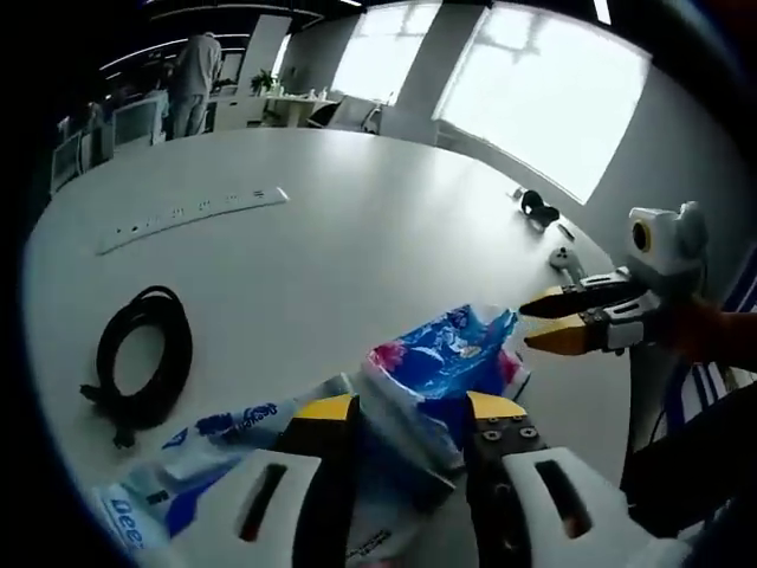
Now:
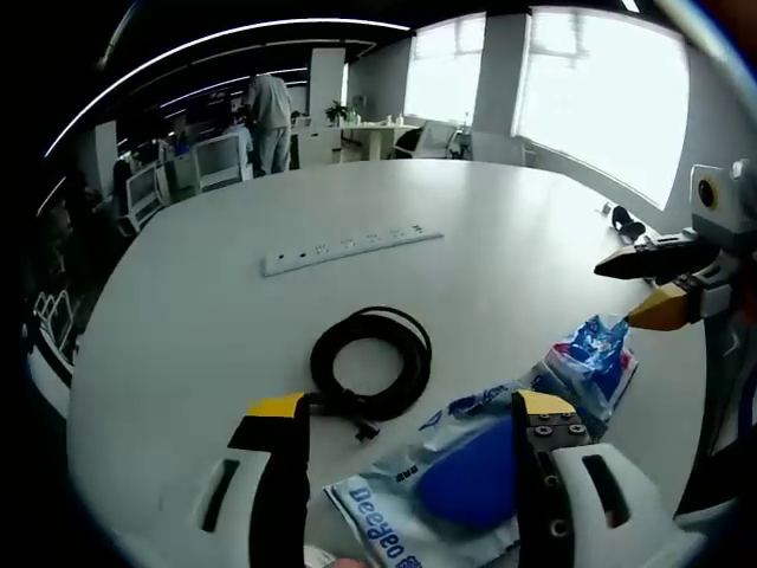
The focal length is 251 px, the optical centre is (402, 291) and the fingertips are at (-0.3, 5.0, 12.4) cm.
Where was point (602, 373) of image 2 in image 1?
[454, 396]
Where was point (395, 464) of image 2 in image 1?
[144, 484]
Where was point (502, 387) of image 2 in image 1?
[270, 407]
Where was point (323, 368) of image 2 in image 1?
[104, 361]
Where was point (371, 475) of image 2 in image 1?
[129, 488]
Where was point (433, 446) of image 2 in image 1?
[177, 473]
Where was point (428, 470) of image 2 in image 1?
[175, 500]
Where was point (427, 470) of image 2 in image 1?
[174, 499]
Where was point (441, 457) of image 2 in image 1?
[189, 488]
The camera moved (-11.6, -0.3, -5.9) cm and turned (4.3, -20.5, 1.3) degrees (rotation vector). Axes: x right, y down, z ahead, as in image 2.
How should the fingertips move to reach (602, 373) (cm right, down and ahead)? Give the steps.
In image 1: (454, 396)
Lens distortion: too large to triangulate
Depth by eye ≈ 18.0 cm
Right of the camera ≈ 19.8 cm
Down from the camera ≈ 8.1 cm
From the fingertips = (right, down, depth) − fingertips = (19.8, 8.1, 18.0) − (-0.3, 5.0, 12.4) = (20.1, 3.1, 5.6) cm
Would the fingertips close on that exact spot? no
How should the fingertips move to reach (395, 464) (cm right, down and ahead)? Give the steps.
In image 1: (144, 484)
Lens distortion: too large to triangulate
Depth by eye ≈ 14.3 cm
Right of the camera ≈ -0.5 cm
Down from the camera ≈ 11.9 cm
From the fingertips = (right, down, depth) − fingertips = (-0.5, 11.9, 14.3) − (-0.3, 5.0, 12.4) = (-0.2, 6.9, 1.9) cm
Would the fingertips close on that exact spot? no
